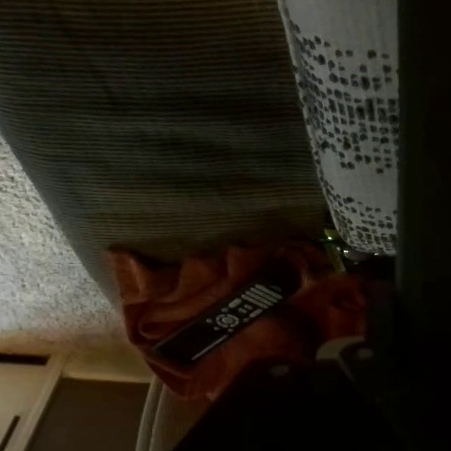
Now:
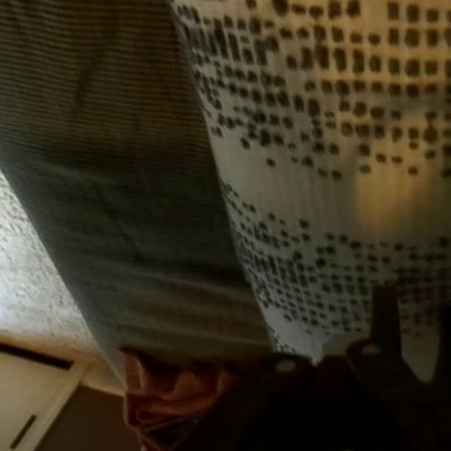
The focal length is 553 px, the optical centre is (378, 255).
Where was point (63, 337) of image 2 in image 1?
[33, 328]
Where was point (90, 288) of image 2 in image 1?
[60, 166]
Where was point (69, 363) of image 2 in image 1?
[44, 358]
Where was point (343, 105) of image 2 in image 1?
out of view
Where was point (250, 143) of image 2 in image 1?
out of view
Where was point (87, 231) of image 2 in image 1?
[46, 74]
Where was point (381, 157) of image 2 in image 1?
out of view
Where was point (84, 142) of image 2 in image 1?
out of view
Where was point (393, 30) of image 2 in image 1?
out of view
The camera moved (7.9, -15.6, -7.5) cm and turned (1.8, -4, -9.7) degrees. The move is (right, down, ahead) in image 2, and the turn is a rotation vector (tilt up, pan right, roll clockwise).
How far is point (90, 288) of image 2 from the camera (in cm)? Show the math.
Match in image 1: (60, 166)
Lens distortion: small
Without the rotation = (60, 166) rotated by (-1.8, 4, 9.7) degrees = (128, 140)
Parallax in y = 140 − 288 = -148 px
Pixels from centre = 140 − 255 = -115 px
Depth = (focal length × move down − pixels from centre × move ahead) ÷ parallax = (553 × (-15.6) − (-115) × (-7.5)) ÷ (-148) = (-8626.8 − 862.5) ÷ (-148) = -9489.3 ÷ (-148) = 64.1 cm
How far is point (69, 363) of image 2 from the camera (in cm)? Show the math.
Match in image 1: (44, 358)
Lens distortion: small
Without the rotation = (44, 358) rotated by (-1.8, 4, 9.7) degrees = (80, 319)
Parallax in y = 319 − 363 = -44 px
Pixels from centre = 319 − 255 = 64 px
Depth = (focal length × move down − pixels from centre × move ahead) ÷ parallax = (553 × (-15.6) − 64 × (-7.5)) ÷ (-44) = (-8626.8 − (-480)) ÷ (-44) = -8146.8 ÷ (-44) = 185.2 cm
